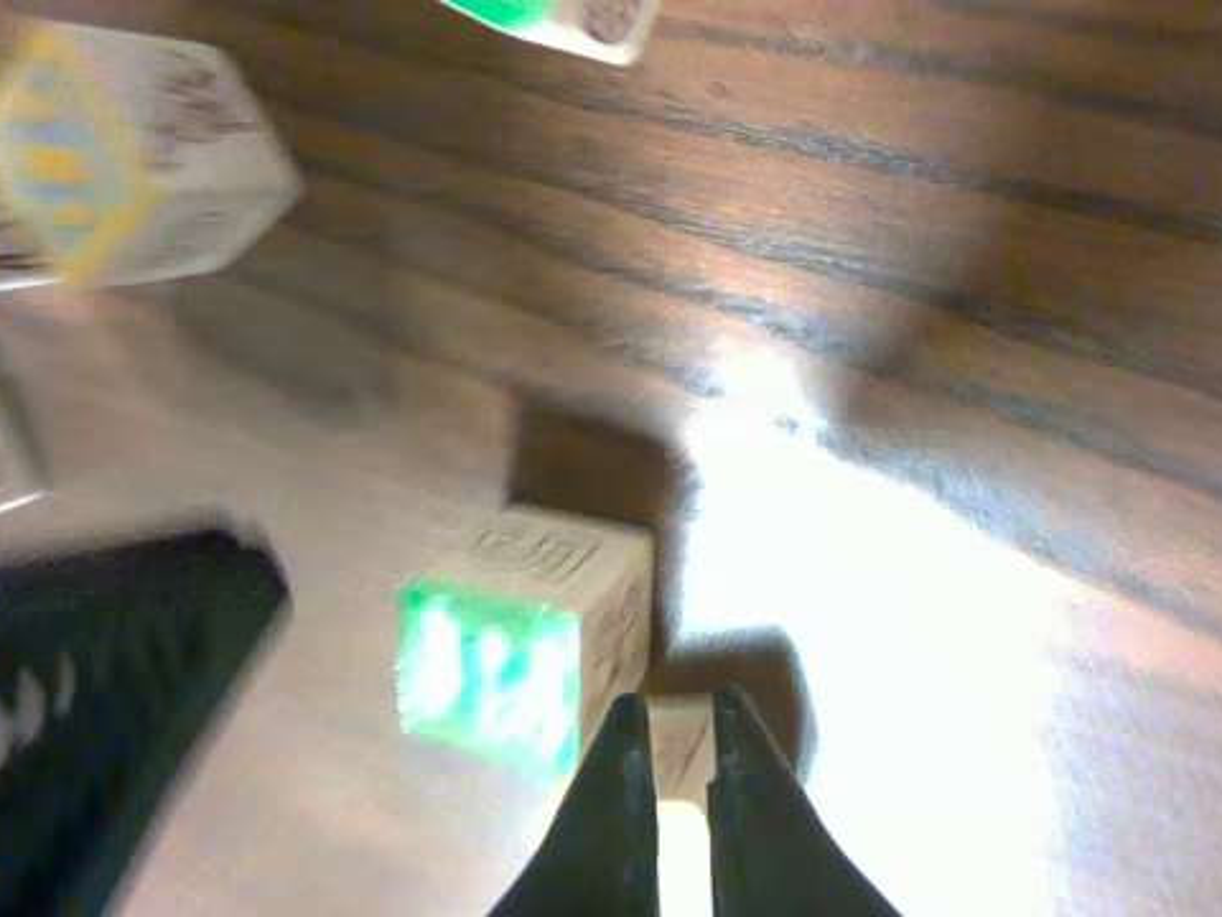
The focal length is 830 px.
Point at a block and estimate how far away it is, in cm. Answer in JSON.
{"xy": [136, 154], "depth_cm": 12.0}
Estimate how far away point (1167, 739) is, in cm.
12.0
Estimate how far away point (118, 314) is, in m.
0.175
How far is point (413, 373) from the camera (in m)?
0.150
